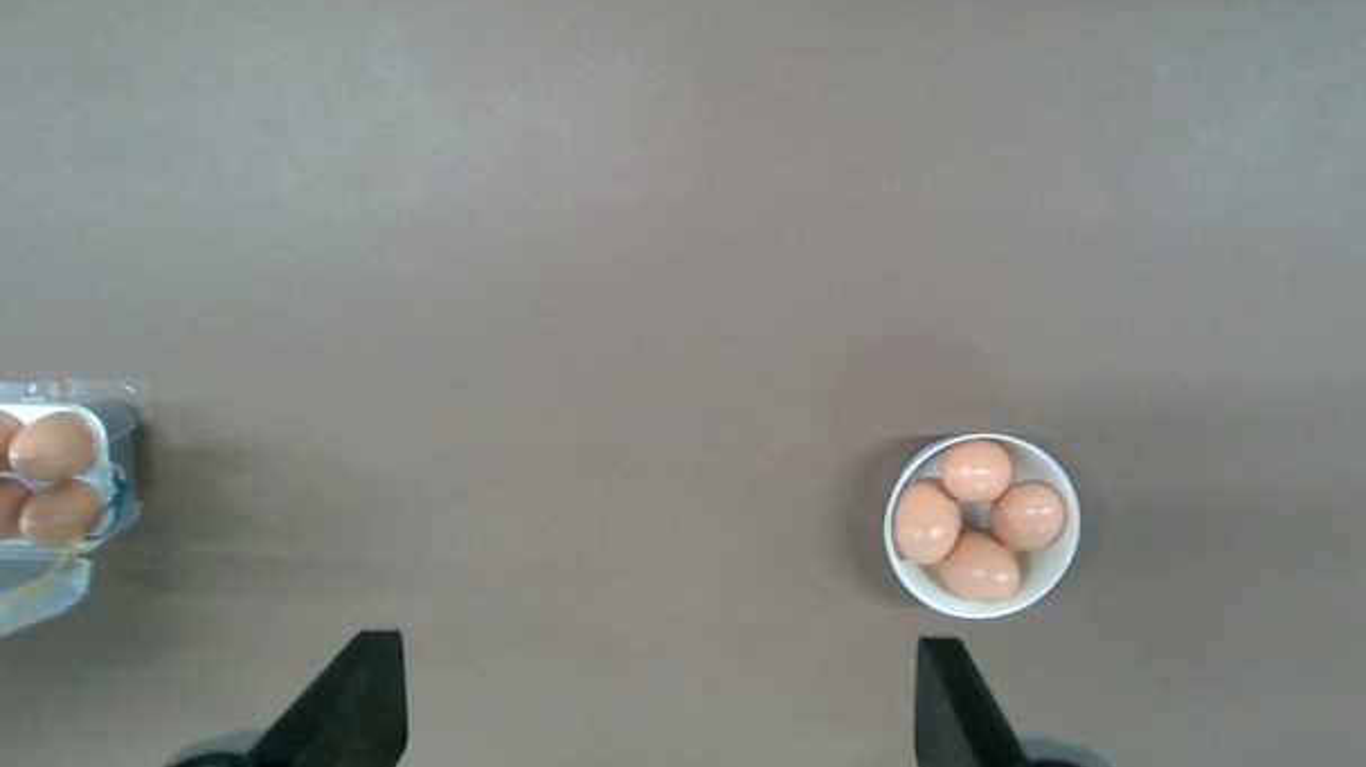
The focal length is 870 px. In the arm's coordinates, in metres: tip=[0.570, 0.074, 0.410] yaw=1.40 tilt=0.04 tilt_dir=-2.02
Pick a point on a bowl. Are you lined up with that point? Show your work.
Bowl: pixel (1043, 570)
Going straight down, the gripper lands at: (727, 363)
Error right in the image ≈ 0.198 m
Error up in the image ≈ -0.128 m
Image right, in the arm's axes = (cos(yaw), sin(yaw)) = (cos(1.40), sin(1.40)) = (0.170, 0.985)
Image up, in the arm's axes = (-sin(yaw), cos(yaw)) = (-0.985, 0.170)
Move = error right · image right + error up · image up = 0.198 · (0.170, 0.985) + (-0.128) · (-0.985, 0.170) = (0.160, 0.173) m
Goal = tip + move = (0.570, 0.074) + (0.160, 0.173) = (0.730, 0.247) m
Distance to move = √(0.160² + 0.173²) = 0.236 m
Lined up (within 0.02 m)? 0.236 ≥ 0.02, so no
